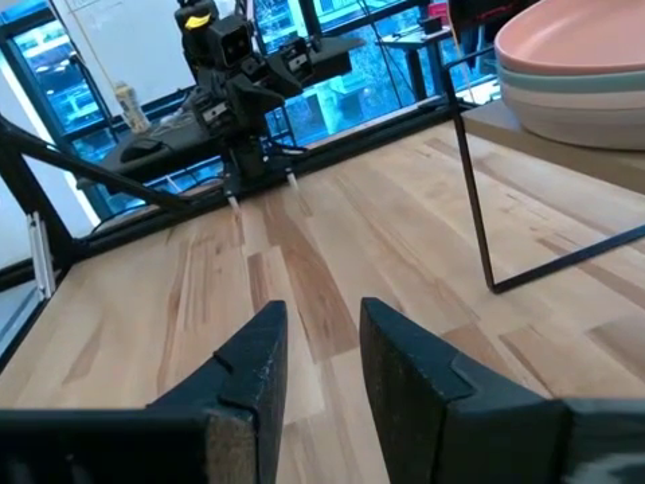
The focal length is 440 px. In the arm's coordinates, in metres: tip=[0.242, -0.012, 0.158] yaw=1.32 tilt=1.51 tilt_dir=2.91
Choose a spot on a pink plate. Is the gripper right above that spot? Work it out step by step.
Pink plate: at (574, 38)
Going straight down, the gripper lands: below the picture
Offset right in the picture ≈ 0.182 m
Offset up in the picture ≈ 0.204 m
Picture right, in the arm's axes = (cos(yaw), sin(yaw)) = (cos(1.32), sin(1.32)) = (0.248, 0.969)
Picture up, in the arm's axes = (-sin(yaw), cos(yaw)) = (-0.969, 0.248)
Move = offset right × picture right + offset up × picture up = 0.182 × (0.248, 0.969) + 0.204 × (-0.969, 0.248) = (-0.153, 0.227) m
New position = tip + move = (0.242, -0.012) + (-0.153, 0.227) = (0.089, 0.215) m
Distance to move = √((-0.153)² + 0.227²) = 0.274 m
Lined up (within 0.02 m)? 0.274 ≥ 0.02, so no
